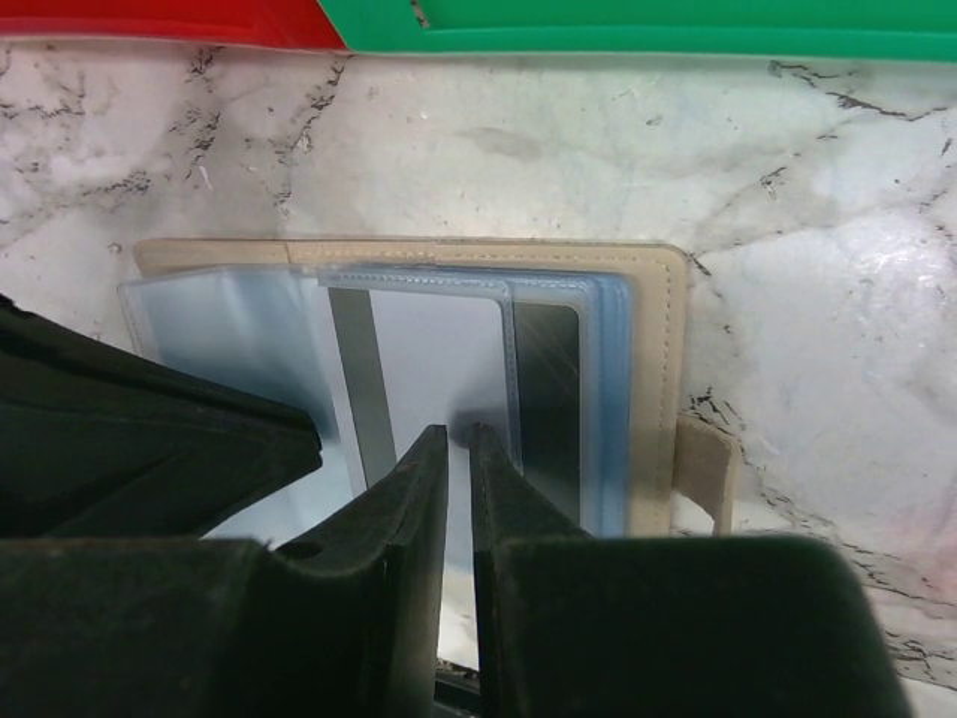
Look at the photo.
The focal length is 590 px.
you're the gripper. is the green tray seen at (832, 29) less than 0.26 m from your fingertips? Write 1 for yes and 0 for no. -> 1
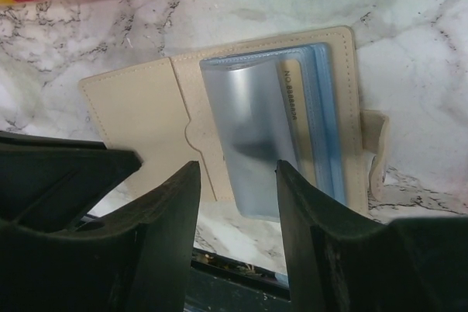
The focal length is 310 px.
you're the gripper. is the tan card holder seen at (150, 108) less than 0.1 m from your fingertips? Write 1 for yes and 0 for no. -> 1
